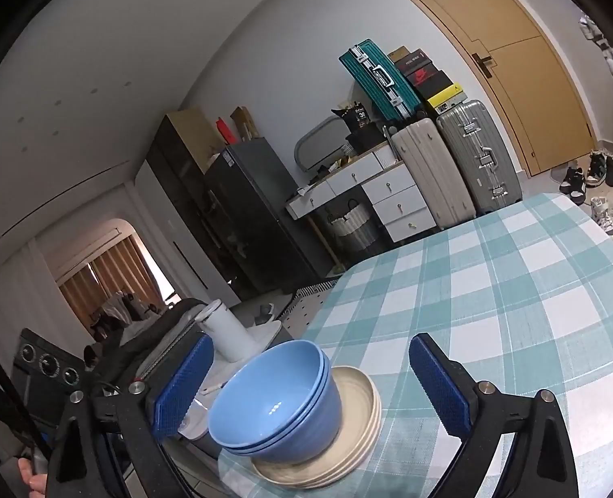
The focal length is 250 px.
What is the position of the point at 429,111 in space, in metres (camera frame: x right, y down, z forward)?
(0.850, -0.981, 1.391)

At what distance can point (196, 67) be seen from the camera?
2.214 meters

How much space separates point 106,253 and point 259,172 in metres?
3.107

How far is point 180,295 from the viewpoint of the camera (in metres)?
3.478

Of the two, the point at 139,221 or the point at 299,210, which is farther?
the point at 139,221

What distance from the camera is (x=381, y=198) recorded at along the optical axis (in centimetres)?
174.4

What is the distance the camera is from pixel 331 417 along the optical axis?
0.780ft

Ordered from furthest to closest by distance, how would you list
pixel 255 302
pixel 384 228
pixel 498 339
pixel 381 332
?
pixel 255 302 > pixel 384 228 > pixel 381 332 > pixel 498 339

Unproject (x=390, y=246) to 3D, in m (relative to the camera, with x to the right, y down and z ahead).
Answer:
(0.680, -0.028, 1.943)

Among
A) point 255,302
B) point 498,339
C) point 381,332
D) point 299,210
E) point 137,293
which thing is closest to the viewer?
point 498,339

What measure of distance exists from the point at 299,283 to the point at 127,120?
2.884 meters

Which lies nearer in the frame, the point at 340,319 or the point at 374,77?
the point at 340,319

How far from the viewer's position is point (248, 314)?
281.5 centimetres

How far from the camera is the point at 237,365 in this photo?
34.49 inches

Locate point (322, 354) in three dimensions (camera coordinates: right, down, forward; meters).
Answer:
(0.019, 0.123, 0.272)

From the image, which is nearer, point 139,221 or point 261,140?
point 261,140

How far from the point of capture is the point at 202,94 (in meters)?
2.593

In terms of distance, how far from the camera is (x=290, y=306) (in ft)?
7.531

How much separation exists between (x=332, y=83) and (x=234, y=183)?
133.1cm

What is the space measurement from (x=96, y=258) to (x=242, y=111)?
3.230 metres

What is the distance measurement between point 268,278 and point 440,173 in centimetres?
205.5

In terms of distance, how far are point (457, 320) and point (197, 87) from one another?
3.624 metres

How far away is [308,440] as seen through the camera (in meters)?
0.212
